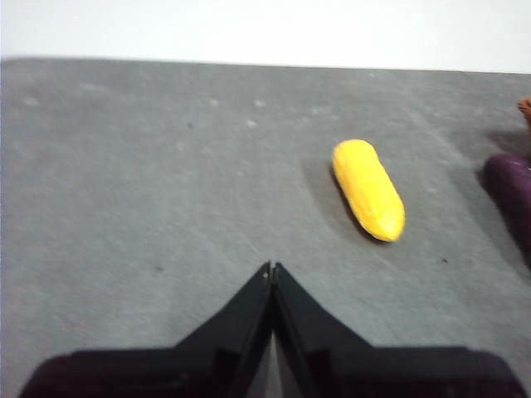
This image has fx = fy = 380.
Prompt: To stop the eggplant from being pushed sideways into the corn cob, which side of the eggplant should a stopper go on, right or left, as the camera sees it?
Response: left

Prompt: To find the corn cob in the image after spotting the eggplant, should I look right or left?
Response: left

